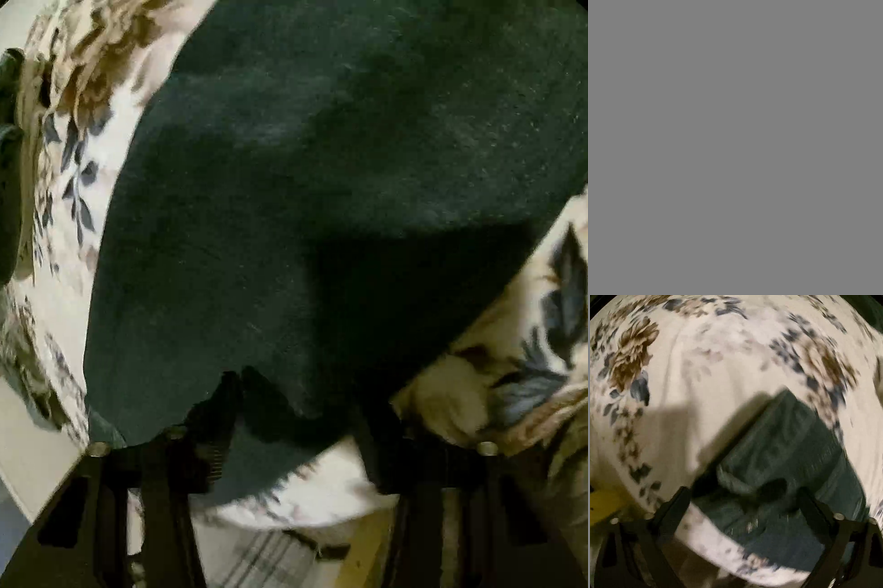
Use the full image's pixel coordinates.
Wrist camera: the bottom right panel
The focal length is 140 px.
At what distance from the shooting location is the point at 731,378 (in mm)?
199

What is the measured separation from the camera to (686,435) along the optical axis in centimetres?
19.9

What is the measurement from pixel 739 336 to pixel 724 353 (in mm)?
49

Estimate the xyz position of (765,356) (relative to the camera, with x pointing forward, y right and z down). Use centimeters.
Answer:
(20.2, 4.8, -14.8)

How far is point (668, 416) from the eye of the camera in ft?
0.646

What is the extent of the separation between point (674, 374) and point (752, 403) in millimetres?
138

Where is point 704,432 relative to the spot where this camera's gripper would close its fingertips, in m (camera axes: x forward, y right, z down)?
(0.071, -0.053, -0.054)

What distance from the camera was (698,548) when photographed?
0.194 meters

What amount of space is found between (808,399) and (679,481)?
249 mm

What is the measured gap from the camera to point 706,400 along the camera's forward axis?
0.653 feet

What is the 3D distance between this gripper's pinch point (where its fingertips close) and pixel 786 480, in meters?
0.064

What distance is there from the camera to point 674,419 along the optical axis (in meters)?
0.198

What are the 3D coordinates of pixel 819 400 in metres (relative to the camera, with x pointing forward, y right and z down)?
(0.205, 0.145, -0.074)

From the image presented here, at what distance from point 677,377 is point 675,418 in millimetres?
69

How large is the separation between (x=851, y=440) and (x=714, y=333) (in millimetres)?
339

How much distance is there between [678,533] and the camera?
192mm

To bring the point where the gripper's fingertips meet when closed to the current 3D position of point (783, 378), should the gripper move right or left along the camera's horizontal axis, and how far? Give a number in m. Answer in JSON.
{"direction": "right", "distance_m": 0.070}

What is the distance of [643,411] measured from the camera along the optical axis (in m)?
0.194

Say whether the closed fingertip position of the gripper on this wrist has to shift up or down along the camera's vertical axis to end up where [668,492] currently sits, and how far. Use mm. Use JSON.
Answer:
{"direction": "down", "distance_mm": 40}

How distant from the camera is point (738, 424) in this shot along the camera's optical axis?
201 millimetres

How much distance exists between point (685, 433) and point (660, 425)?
0.153 feet

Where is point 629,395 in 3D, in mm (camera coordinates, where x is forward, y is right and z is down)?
(193, -204, -90)
